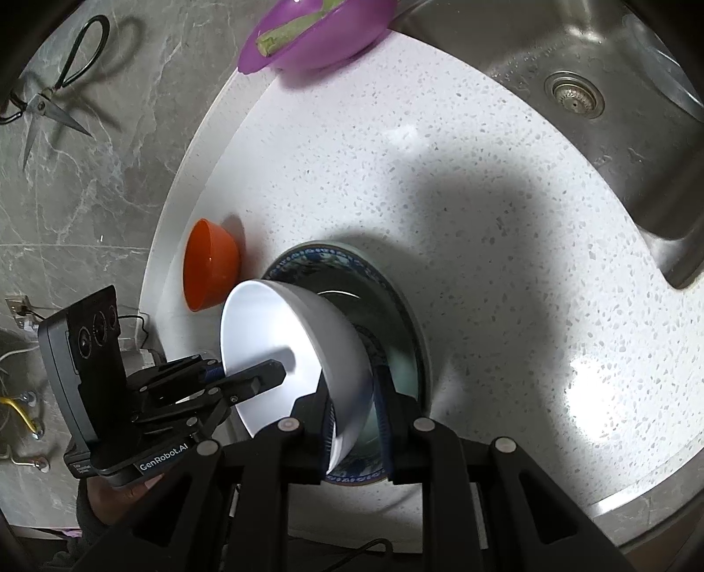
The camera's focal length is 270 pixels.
The speckled counter seen at (x=484, y=219) to the point at (x=542, y=407), how far? I need it in cm. No need to be exact.
11
Depth of the speckled counter seen at (x=484, y=219) from the viewer? I need it in cm. No need to be exact.
13
Compare the depth of the point at (x=542, y=407) and the point at (x=180, y=249); which is closer to the camera?
point at (x=542, y=407)
which of the point at (x=232, y=363) and the point at (x=534, y=206) does the camera see from farther away
point at (x=232, y=363)
Looking at this photo, what's the depth of the point at (x=324, y=178)? I need it in cm. No need to be exact.
21
